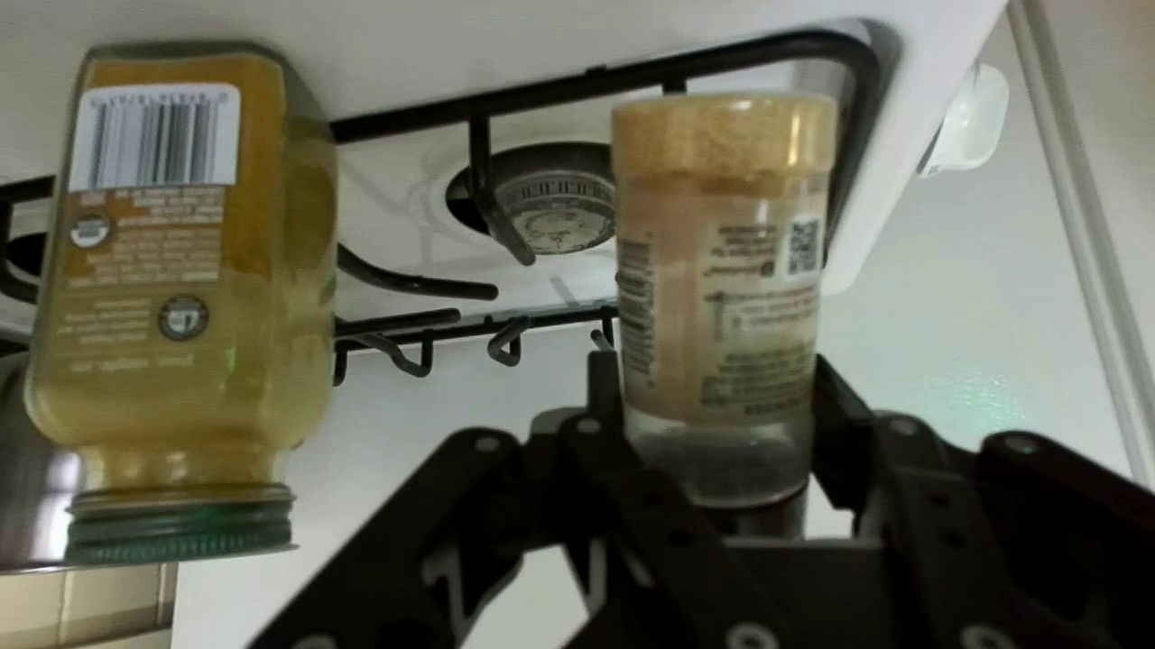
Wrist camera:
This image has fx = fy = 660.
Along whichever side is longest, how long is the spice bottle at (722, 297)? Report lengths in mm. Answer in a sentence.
The estimated length of the spice bottle at (722, 297) is 78 mm.
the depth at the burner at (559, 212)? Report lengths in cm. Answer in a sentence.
The burner at (559, 212) has a depth from the camera of 28.0 cm.
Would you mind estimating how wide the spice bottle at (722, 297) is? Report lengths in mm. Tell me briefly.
Measured across, the spice bottle at (722, 297) comes to 39 mm.
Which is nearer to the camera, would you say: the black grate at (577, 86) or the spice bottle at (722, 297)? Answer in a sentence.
For the black grate at (577, 86) versus the spice bottle at (722, 297), closer to the camera is the spice bottle.
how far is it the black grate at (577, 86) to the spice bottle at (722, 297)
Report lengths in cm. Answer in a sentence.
Going straight from the black grate at (577, 86) to the spice bottle at (722, 297) covers 8.6 cm.
